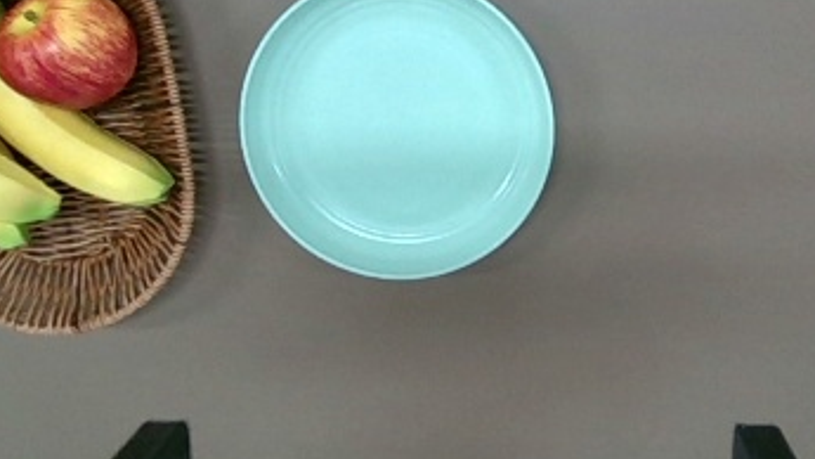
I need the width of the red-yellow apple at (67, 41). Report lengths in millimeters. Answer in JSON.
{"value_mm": 74}
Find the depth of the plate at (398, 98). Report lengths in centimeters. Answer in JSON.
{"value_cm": 59.1}
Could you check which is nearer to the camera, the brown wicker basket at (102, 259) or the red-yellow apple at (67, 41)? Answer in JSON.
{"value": "red-yellow apple"}
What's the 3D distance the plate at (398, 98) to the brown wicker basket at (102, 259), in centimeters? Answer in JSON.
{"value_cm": 23.1}
